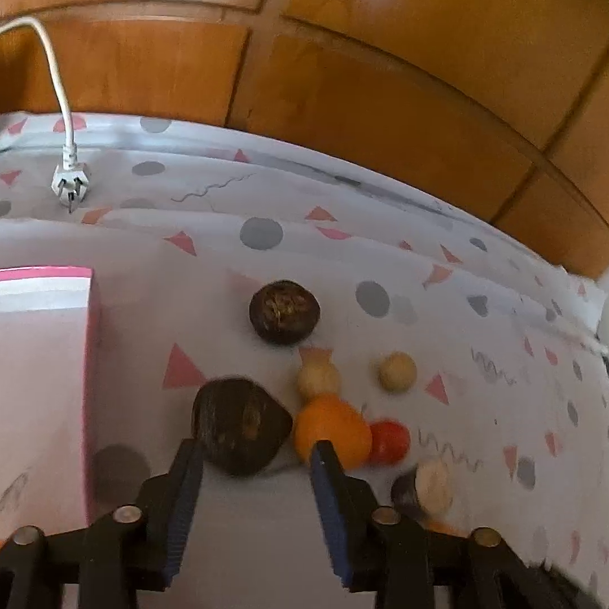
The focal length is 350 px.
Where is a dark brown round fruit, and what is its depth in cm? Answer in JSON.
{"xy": [284, 313], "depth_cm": 19.8}
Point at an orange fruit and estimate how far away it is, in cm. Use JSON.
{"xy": [328, 417], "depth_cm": 16.0}
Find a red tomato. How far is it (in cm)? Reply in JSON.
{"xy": [390, 438], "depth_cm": 17.0}
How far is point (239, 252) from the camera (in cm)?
23.8
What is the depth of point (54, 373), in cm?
15.7
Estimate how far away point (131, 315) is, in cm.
18.7
